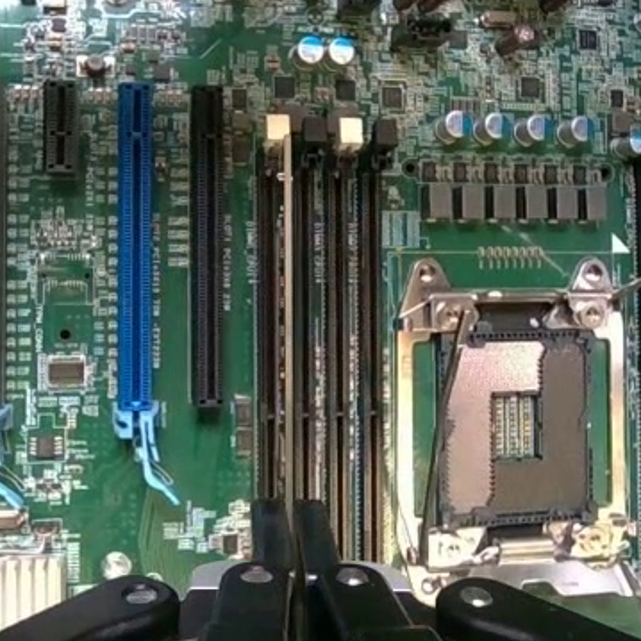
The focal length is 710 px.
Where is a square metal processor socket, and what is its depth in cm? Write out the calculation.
Location: (513, 425)
Endpoints: (515, 332), (517, 523)
Apparent size = sqrt((517 - 515)^2 + (523 - 332)^2) = 191 px
Real size ≈ 5.8 cm
Depth = focal length * real size / apparent size = 710 * 5.8 / 191 = 21.6 cm
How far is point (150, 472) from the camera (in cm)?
18.4
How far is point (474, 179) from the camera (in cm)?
21.7
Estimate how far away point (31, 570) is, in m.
0.190
